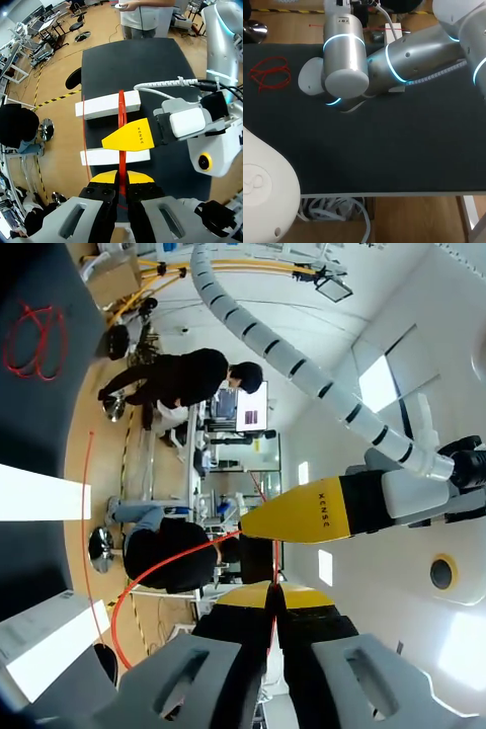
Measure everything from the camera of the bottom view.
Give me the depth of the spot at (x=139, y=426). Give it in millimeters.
2163 millimeters
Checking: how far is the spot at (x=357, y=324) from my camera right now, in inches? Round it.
70 inches
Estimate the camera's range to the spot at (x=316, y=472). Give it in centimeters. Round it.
399 centimeters
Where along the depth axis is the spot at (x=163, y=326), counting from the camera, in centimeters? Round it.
193 centimeters
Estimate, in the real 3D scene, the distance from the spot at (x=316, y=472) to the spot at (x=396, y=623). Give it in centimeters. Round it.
309 centimeters
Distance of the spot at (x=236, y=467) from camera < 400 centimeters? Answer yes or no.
no
